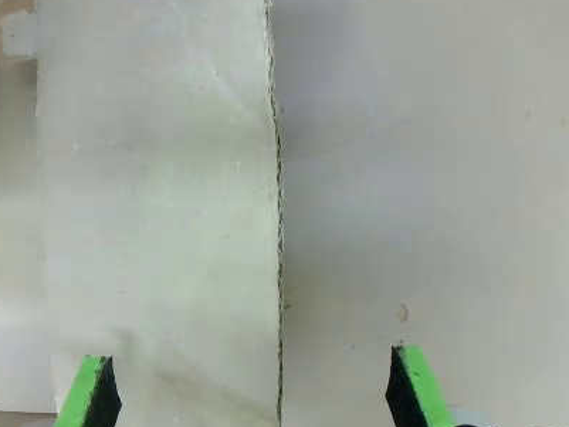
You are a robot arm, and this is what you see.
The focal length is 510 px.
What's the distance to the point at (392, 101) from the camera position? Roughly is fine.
0.31 metres.

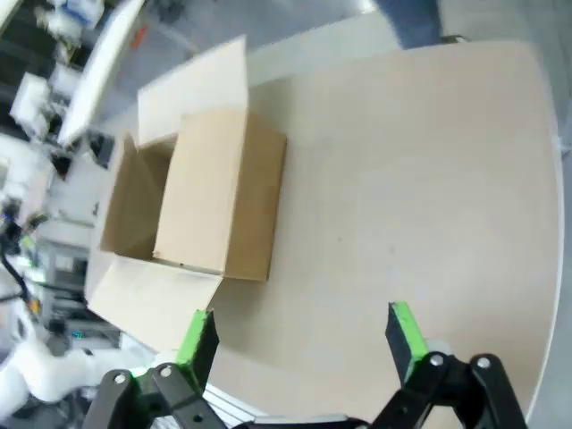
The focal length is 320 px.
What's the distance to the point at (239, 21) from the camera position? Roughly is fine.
2.21 metres.

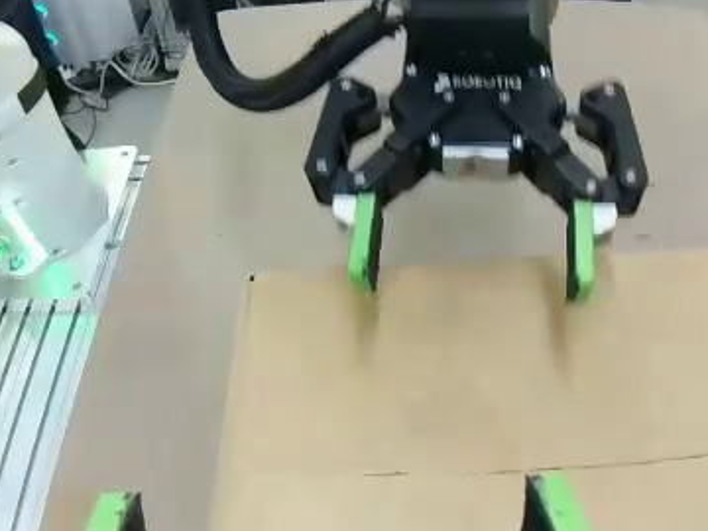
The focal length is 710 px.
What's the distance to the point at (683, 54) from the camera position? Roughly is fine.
0.64 metres.

